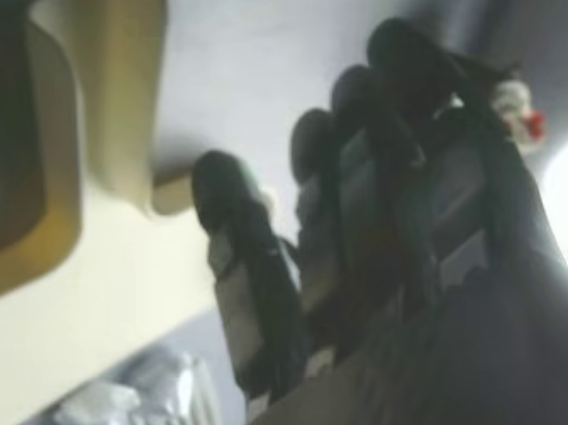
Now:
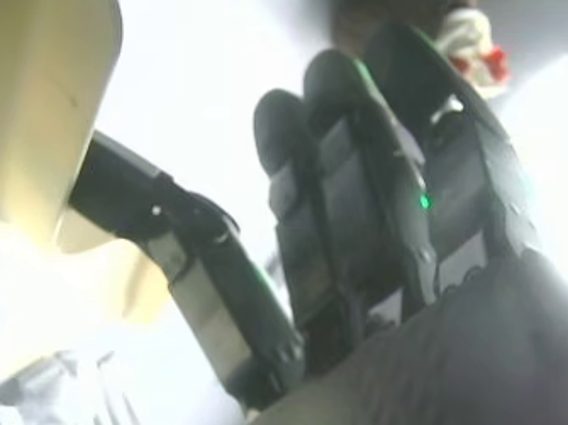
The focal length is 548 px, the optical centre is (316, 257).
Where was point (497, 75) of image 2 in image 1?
[535, 135]
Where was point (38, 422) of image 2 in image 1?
[143, 413]
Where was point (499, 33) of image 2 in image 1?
[539, 101]
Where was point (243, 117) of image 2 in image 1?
hidden
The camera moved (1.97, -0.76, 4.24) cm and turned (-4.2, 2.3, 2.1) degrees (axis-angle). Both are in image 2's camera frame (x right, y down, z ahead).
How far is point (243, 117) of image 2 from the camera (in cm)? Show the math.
Same point in image 1: hidden, so can't triangulate
Depth ~ 23.9 cm
